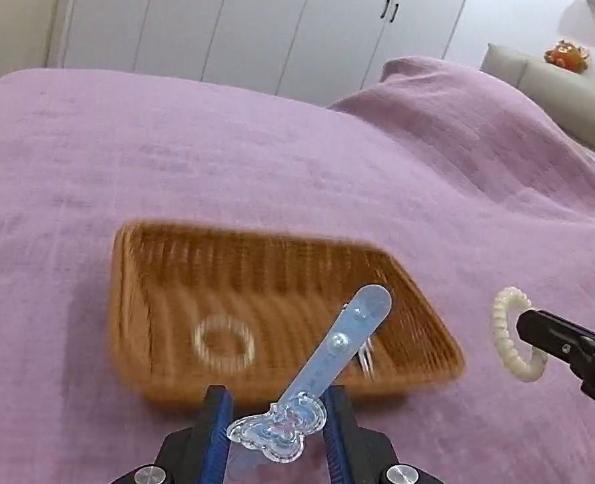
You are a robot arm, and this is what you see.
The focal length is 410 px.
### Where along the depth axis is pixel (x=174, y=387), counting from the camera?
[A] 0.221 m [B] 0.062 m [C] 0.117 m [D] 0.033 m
A

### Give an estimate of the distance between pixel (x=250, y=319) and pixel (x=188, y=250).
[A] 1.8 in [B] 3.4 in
B

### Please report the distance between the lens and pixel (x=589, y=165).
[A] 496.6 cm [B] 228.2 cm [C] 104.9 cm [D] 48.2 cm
C

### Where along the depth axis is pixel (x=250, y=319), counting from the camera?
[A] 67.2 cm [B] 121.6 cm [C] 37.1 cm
C

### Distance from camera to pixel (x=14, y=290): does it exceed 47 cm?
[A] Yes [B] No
B

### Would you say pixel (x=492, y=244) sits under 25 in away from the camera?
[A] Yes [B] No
B

